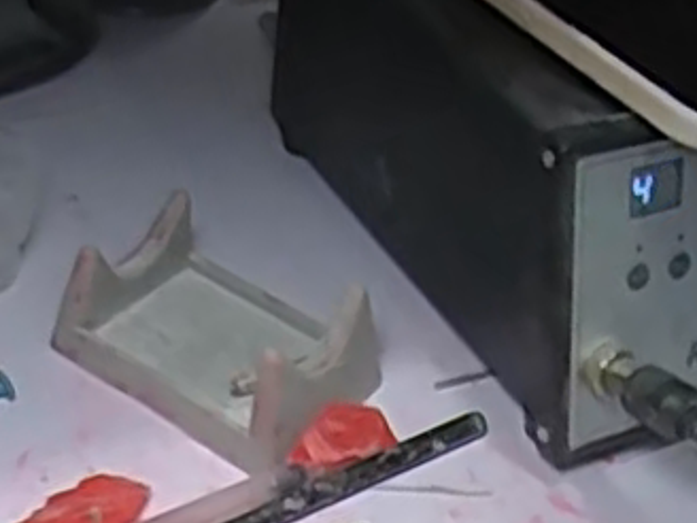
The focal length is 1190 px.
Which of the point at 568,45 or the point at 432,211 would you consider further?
the point at 432,211

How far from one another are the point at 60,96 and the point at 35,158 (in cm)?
5.9

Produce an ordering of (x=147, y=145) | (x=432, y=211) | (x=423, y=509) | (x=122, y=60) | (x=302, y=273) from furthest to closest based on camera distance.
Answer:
(x=122, y=60), (x=147, y=145), (x=302, y=273), (x=432, y=211), (x=423, y=509)

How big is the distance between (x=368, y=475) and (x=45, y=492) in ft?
0.332

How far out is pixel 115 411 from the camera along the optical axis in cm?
39.6

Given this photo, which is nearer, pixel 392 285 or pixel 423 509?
pixel 423 509

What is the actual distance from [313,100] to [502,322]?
14.3 centimetres

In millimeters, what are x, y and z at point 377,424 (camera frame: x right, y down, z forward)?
(10, 54, 396)

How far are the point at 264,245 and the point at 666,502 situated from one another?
7.44 inches

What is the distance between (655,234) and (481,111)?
0.067 meters

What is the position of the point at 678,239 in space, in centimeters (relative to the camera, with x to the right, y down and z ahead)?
(10.5, -0.7, 38.1)

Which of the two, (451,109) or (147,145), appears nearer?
(451,109)

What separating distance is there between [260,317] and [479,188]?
9.3 centimetres

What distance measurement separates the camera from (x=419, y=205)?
0.433 metres

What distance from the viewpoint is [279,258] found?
1.578 ft

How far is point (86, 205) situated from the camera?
48.4 cm

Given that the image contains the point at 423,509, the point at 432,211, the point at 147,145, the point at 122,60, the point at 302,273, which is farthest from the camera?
the point at 122,60

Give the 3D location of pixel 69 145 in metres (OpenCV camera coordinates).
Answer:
(-0.121, -0.050, 0.512)

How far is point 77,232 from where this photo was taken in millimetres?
471

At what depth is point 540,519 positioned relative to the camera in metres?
0.380

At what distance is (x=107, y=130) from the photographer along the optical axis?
0.529m

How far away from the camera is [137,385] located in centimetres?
40.2

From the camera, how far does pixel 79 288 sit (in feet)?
1.310
